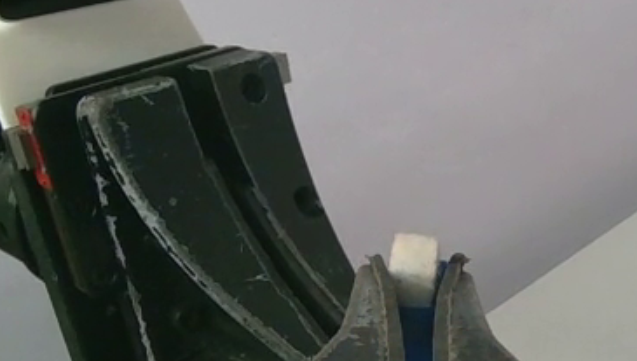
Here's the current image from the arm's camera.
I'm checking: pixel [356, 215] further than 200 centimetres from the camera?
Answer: no
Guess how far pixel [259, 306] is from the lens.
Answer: 17.6 centimetres
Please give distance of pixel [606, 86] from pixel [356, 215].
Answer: 34.7 centimetres
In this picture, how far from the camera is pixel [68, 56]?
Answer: 18.9 centimetres
